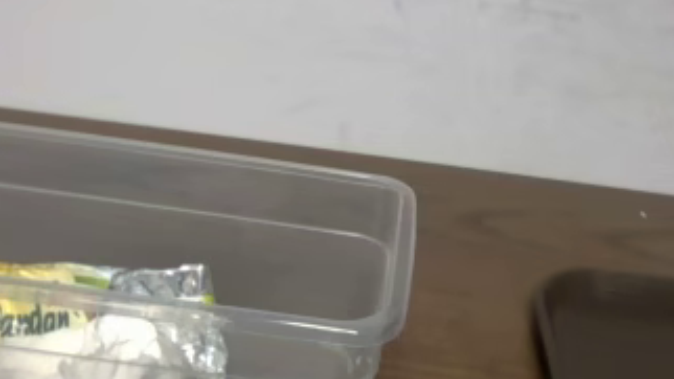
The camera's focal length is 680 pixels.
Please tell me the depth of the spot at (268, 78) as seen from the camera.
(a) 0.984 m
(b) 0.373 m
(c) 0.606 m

c

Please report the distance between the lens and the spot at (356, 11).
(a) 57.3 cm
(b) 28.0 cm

a

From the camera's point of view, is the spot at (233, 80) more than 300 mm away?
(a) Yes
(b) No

a

